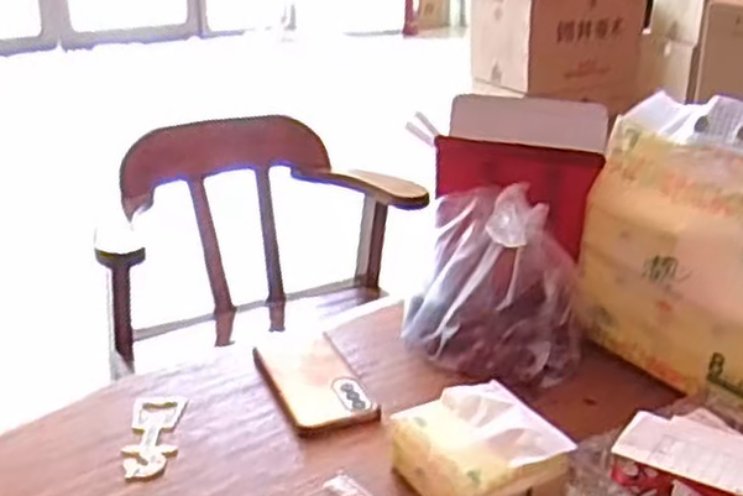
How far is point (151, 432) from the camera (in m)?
0.760
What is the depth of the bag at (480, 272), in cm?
90.7
